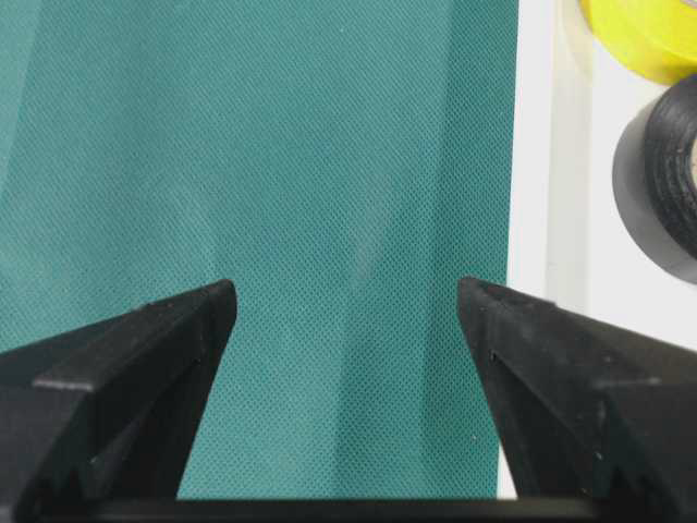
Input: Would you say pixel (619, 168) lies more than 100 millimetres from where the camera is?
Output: yes
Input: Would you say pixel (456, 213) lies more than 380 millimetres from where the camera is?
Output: no
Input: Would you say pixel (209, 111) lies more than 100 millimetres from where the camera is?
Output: yes
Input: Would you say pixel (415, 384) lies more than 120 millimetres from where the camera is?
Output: yes
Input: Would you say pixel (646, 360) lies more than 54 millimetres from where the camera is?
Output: yes
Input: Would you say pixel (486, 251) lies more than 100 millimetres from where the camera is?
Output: yes
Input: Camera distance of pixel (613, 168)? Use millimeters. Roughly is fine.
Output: Roughly 242 millimetres.
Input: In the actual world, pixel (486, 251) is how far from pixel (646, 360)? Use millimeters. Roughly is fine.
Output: About 141 millimetres.
